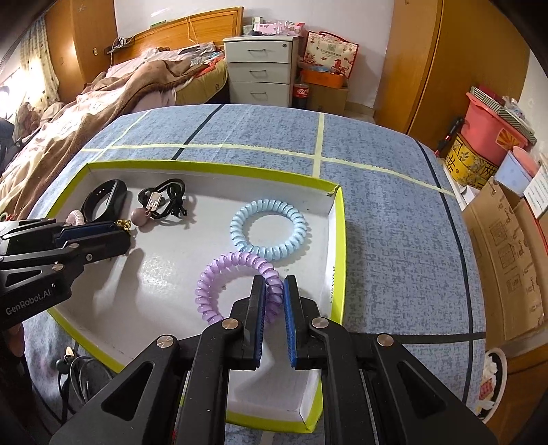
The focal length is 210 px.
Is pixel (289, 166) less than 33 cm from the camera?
Yep
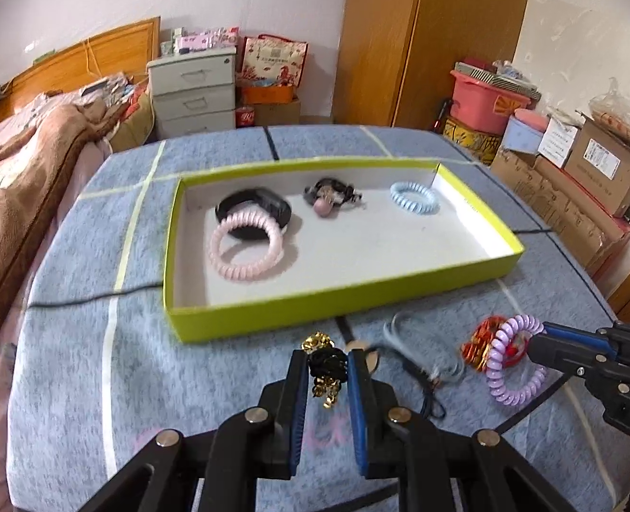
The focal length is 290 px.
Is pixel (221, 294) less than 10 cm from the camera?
Nope
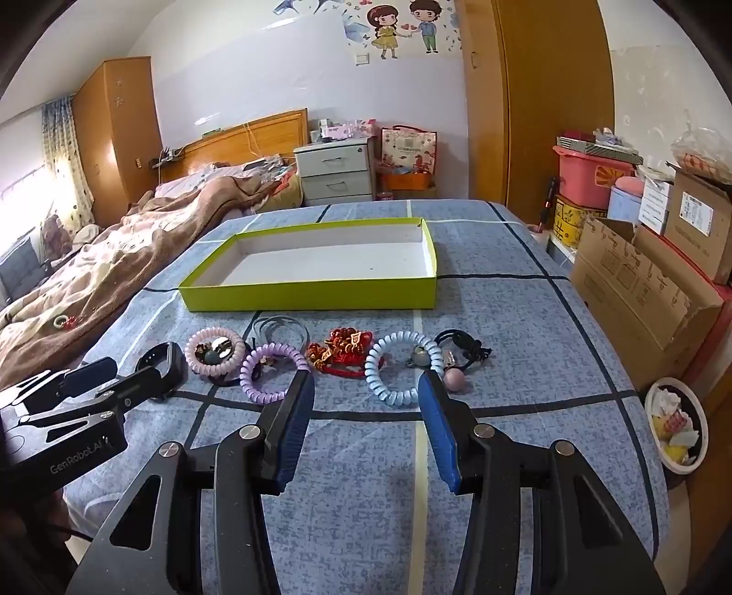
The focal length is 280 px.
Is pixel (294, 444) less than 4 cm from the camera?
Nope
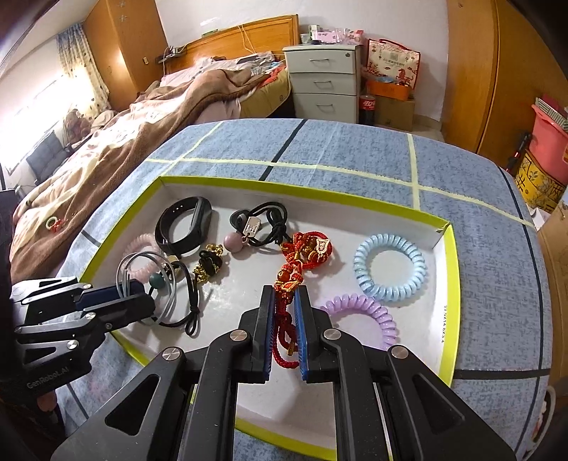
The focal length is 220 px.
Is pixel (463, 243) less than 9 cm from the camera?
Nope
